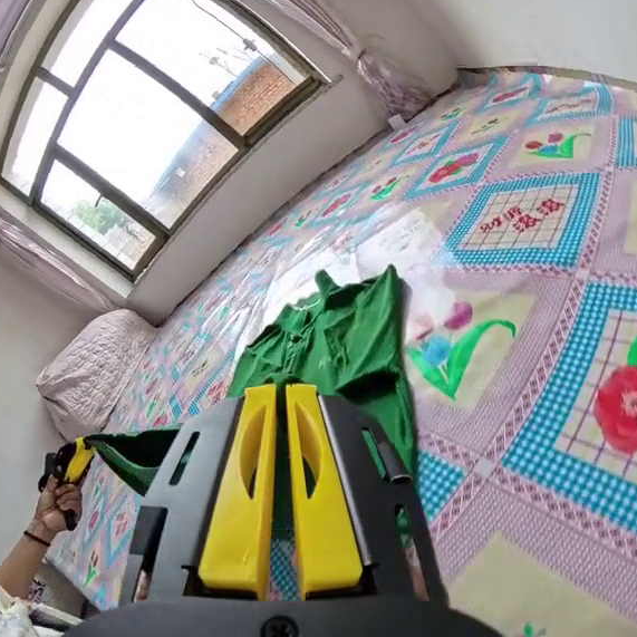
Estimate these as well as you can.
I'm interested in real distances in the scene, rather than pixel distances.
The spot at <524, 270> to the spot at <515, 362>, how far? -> about 167 mm
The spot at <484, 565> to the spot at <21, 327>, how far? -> about 3417 mm
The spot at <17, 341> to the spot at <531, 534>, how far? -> about 3373 mm
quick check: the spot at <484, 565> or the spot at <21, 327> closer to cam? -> the spot at <484, 565>
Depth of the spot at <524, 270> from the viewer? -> about 432 mm
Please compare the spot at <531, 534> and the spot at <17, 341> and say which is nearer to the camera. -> the spot at <531, 534>
